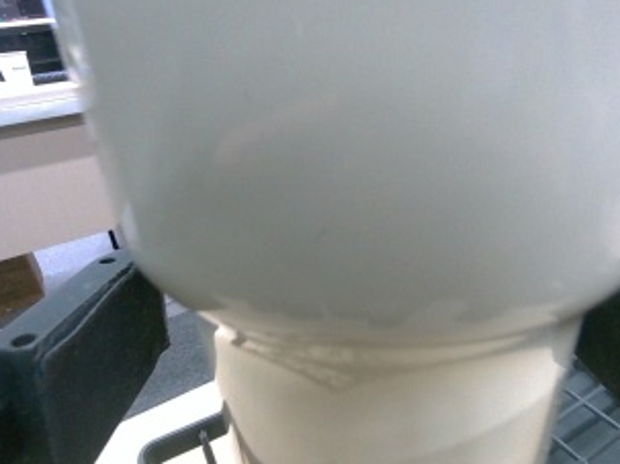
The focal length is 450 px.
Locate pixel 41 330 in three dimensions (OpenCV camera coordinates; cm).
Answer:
(-3.8, 1.4, 6.5)

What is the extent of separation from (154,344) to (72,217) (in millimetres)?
1332

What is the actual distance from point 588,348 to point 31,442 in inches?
3.74

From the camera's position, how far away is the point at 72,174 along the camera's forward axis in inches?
48.00

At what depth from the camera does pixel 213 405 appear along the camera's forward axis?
11.63 inches

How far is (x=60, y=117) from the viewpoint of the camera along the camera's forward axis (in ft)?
3.772

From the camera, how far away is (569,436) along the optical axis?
209mm

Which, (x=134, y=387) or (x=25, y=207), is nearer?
(x=134, y=387)

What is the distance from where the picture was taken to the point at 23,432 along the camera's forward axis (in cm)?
6.3

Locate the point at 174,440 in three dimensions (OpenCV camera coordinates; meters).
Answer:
(-0.081, 0.125, 0.271)

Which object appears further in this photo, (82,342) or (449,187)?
(82,342)

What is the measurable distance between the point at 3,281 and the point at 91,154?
659 mm

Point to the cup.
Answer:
[389,187]

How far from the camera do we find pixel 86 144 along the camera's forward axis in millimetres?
1207

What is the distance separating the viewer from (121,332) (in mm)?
79

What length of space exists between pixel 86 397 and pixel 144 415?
25.4 cm

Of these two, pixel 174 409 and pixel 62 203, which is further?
pixel 62 203

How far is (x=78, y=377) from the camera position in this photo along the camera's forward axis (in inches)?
2.67
